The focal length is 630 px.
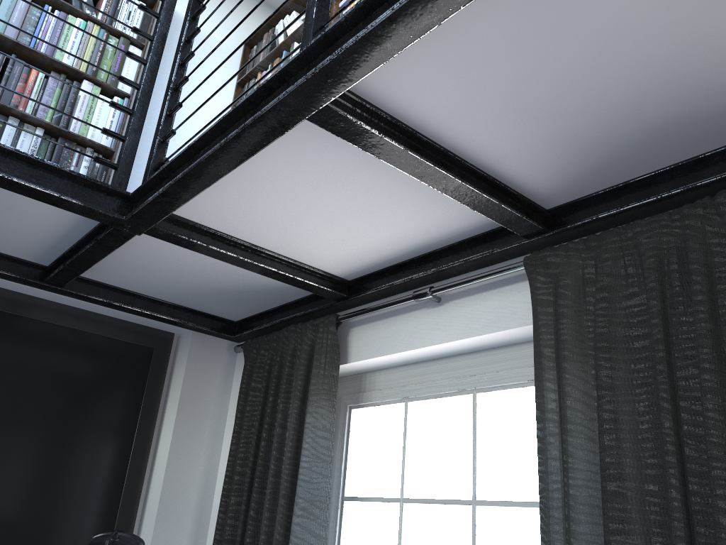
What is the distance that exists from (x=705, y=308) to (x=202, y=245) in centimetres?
145

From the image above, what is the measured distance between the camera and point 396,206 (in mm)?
1846

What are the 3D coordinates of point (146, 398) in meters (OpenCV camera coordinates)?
(-0.98, 0.69, 2.86)

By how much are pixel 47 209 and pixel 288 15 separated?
6.14 feet

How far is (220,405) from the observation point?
2959 millimetres

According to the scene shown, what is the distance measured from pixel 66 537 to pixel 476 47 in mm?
2451

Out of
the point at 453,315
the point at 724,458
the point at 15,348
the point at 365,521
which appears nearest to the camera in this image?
the point at 724,458

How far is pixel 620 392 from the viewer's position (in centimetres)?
142

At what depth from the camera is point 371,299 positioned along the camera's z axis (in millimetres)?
2372

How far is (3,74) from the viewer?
8.07ft

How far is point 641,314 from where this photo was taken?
1.47m

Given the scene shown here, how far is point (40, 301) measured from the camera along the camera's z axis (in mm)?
2674

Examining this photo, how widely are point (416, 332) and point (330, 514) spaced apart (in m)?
0.81

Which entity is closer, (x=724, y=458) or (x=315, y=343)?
(x=724, y=458)

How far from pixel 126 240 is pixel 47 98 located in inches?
36.0

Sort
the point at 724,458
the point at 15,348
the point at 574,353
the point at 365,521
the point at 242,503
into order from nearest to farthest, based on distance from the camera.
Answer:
1. the point at 724,458
2. the point at 574,353
3. the point at 365,521
4. the point at 242,503
5. the point at 15,348

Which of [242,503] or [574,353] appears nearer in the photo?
[574,353]

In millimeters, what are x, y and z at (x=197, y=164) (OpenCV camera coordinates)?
(-412, -205, 1564)

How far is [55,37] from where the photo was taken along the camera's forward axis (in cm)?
261

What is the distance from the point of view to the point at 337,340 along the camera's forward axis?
2.37 meters

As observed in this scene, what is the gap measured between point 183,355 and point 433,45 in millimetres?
2187

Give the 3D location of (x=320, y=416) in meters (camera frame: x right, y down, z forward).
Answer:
(-0.15, 0.61, 2.26)

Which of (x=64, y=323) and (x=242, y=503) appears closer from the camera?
(x=242, y=503)
